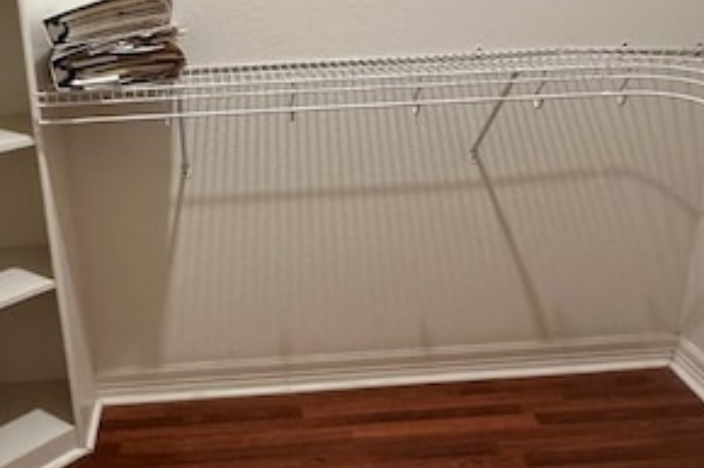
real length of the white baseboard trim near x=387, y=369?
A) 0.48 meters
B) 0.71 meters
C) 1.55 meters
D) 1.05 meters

C) 1.55 meters

